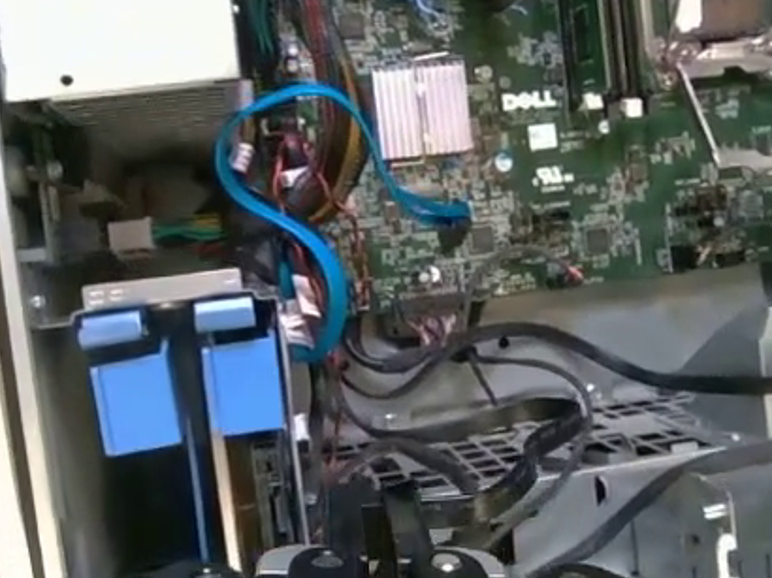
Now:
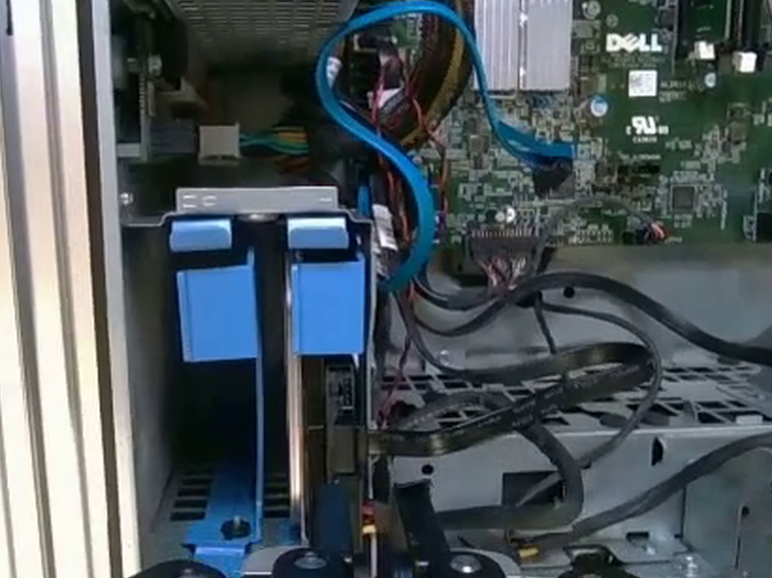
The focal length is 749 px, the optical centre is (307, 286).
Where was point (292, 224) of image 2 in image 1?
[199, 309]
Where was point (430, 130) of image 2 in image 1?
[339, 203]
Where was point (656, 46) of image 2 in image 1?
[550, 101]
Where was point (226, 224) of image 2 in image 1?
[136, 316]
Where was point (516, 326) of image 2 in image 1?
[458, 382]
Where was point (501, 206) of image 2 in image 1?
[425, 266]
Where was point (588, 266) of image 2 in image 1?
[519, 315]
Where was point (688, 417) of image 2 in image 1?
[626, 451]
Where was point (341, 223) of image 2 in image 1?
[247, 302]
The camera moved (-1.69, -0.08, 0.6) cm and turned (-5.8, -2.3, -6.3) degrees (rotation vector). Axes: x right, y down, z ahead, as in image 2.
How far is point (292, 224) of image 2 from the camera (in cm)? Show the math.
In image 1: (199, 309)
Lens distortion: small
Without the rotation = (199, 309) rotated by (5.8, 2.3, 6.3) degrees = (232, 223)
Shift in x = 232 - 292 = -60 px
Pixels from centre = 232 - 307 = -75 px
Depth = (focal length * move right - pixels from centre * move ahead) / shift = (749 * (-1.69) - (-75) * 0.6) / (-60) = (-1265.81 - (-45)) / (-60) = -1220.81 / (-60) = 20.3 cm
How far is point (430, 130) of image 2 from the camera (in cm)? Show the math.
In image 1: (339, 203)
Lens distortion: small
Without the rotation = (339, 203) rotated by (5.8, 2.3, 6.3) degrees = (383, 131)
Shift in x = 383 - 430 = -47 px
Pixels from centre = 383 - 307 = 76 px
Depth = (focal length * move right - pixels from centre * move ahead) / shift = (749 * (-1.69) - 76 * 0.6) / (-47) = (-1265.81 - 45.6) / (-47) = -1311.41 / (-47) = 27.9 cm
